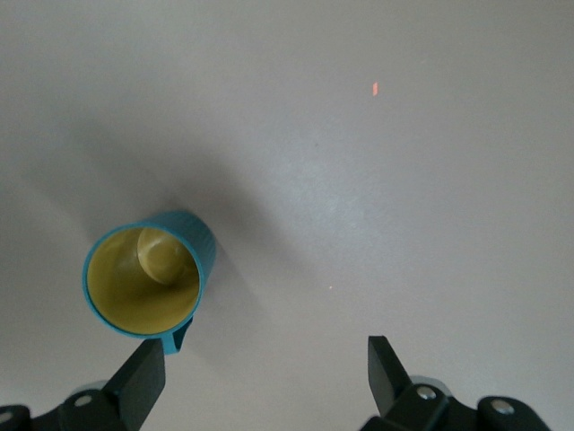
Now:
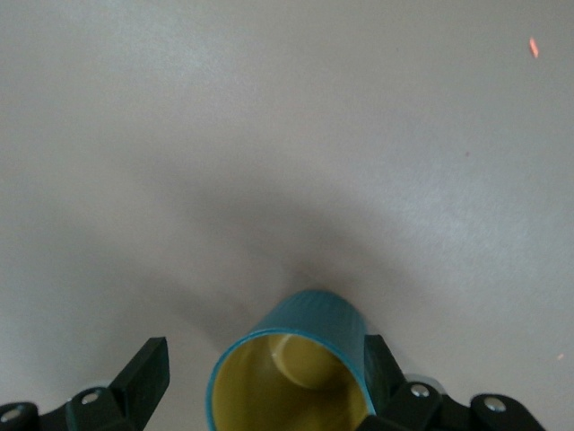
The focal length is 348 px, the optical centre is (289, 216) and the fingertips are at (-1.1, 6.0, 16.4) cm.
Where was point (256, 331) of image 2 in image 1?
[134, 223]
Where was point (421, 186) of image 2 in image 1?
[281, 157]
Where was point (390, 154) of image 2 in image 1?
[266, 128]
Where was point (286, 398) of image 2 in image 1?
[141, 286]
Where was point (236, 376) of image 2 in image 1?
[107, 259]
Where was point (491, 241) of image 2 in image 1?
[313, 207]
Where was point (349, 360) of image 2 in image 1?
[199, 260]
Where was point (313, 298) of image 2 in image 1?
[181, 215]
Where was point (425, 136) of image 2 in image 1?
[293, 123]
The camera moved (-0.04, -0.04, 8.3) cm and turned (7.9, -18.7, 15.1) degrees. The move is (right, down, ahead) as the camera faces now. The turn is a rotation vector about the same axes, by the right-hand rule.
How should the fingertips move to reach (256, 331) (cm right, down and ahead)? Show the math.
Match in image 1: (134, 223)
Lens distortion: small
Corrected for the turn = (134, 223) rotated by (-7.9, 18.7, -15.1) degrees = (267, 292)
Disparity in y = 292 - 331 = -39 px
Pixels from centre = 292 - 216 = 76 px
Depth = (focal length × move down - pixels from centre × move ahead) / disparity = (348 × (-0.04) - 76 × 8.3) / (-39) = (-13.92 - 630.8) / (-39) = -644.72 / (-39) = 16.5 cm
Right of the camera = (x - centre x) × depth / focal length = (256 - 289) × 16.5 / 348 = -1.6 cm
Down from the camera = (y - centre y) × depth / focal length = (331 - 216) × 16.5 / 348 = 5.5 cm
Offset = (right, down, depth) - fingertips = (-1.6, 5.5, 16.5) - (-1.1, 6.0, 16.4) = (-0.5, -0.5, 0.1) cm
Would the fingertips close on that exact spot? yes
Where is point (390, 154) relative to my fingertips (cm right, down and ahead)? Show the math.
Match in image 1: (266, 128)
Lens distortion: small
Corrected for the turn = (266, 128) rotated by (-7.9, 18.7, -15.1) degrees = (363, 170)
Disparity in x = 363 - 390 = -27 px
Pixels from centre = 363 - 289 = 74 px
Depth = (focal length × move right - pixels from centre × move ahead) / disparity = (348 × (-0.04) - 74 × 8.3) / (-27) = (-13.92 - 614.2) / (-27) = -628.12 / (-27) = 23.3 cm
Right of the camera = (x - centre x) × depth / focal length = (390 - 289) × 23.3 / 348 = 6.8 cm
Down from the camera = (y - centre y) × depth / focal length = (154 - 216) × 23.3 / 348 = -4.2 cm
Offset = (right, down, depth) - fingertips = (6.8, -4.2, 23.3) - (-1.1, 6.0, 16.4) = (7.9, -10.2, 6.9) cm
Would the fingertips close on that exact spot? no
